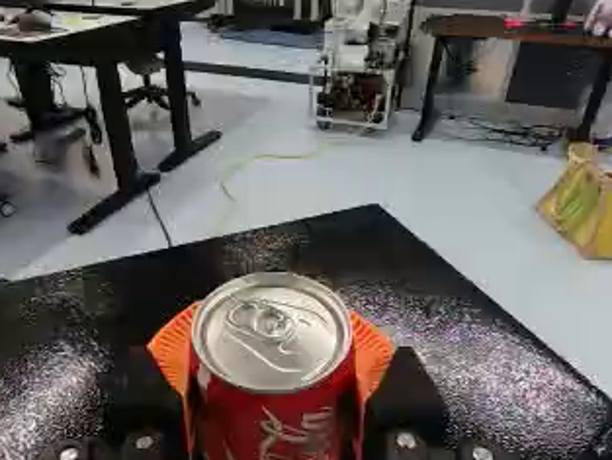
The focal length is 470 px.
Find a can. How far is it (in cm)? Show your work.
Location: (274, 341)
Opposite edges: (202, 406), (341, 406)
Size in pixels = 341 - 202 = 139 px
True size ~ 4.6 cm
Distance from the camera = focal length * true size / size in pixels = 470 * 4.6 / 139 = 15.6 cm
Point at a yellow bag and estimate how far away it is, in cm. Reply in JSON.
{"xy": [595, 202], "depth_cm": 185.1}
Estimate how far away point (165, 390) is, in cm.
14.5
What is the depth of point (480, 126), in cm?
311.6
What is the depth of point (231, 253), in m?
0.479
